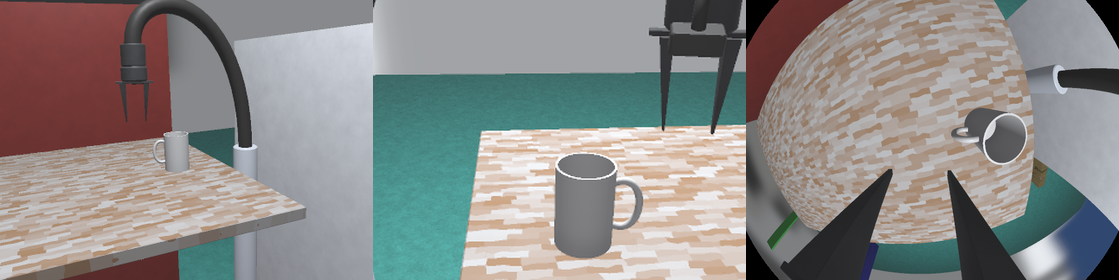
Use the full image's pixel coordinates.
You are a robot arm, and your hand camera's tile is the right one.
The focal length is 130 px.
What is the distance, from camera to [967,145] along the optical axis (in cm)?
28.6

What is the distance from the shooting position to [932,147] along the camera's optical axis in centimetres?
28.8

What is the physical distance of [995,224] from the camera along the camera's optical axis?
0.379 m

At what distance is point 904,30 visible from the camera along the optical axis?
0.210 m

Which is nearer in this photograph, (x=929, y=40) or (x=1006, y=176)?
(x=929, y=40)

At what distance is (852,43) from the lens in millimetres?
212

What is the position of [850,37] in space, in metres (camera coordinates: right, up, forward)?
(-0.208, 0.261, 0.205)

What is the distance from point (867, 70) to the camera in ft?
0.776

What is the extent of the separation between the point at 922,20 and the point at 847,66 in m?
0.207

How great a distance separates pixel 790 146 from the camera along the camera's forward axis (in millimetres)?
297

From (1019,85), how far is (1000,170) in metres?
0.223

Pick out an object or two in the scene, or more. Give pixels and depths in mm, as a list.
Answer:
- mug (998,136): 247 mm

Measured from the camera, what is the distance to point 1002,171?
308 millimetres

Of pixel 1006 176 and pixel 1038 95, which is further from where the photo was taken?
pixel 1038 95

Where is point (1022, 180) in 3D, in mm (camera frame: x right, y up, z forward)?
(278, -127, 320)

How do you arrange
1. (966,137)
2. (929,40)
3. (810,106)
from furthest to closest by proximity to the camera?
(810,106) > (929,40) > (966,137)

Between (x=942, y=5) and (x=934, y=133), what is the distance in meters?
0.321

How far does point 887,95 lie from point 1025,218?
110.69 inches
